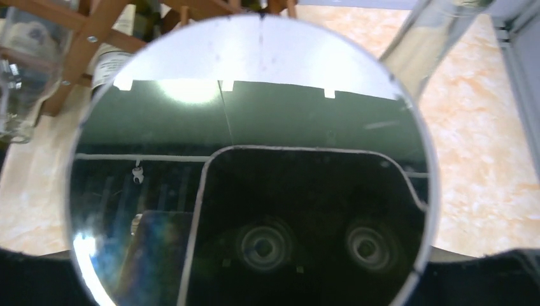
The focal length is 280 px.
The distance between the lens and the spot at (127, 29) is 0.345 m.
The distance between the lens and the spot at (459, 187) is 0.392 m.
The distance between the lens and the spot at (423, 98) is 0.444 m.
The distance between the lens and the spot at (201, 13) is 0.274 m.
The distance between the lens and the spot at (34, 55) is 0.286 m.
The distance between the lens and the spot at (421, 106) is 0.438 m.
